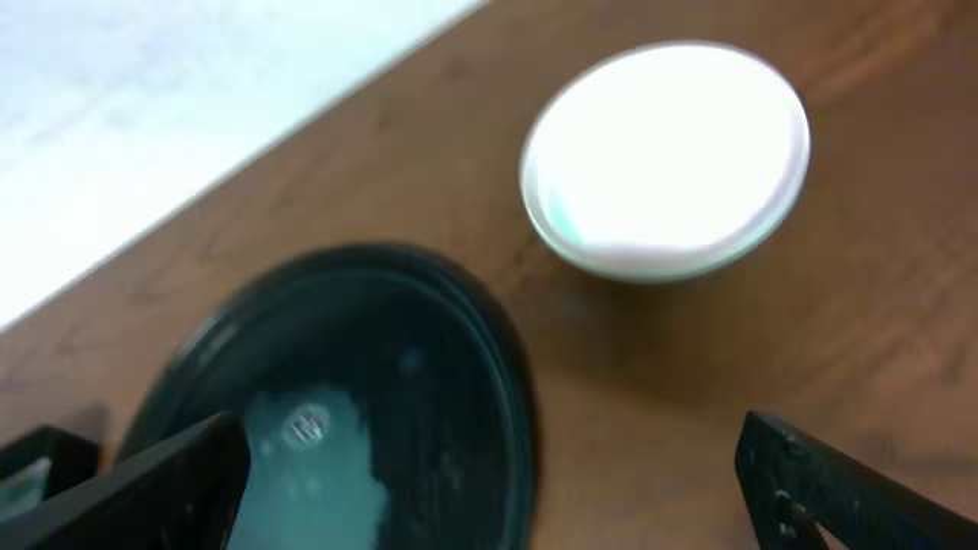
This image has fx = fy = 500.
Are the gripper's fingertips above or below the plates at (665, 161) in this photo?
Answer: below
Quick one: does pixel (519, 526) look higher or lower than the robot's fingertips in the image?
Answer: lower
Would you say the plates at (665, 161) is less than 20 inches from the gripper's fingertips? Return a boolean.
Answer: true
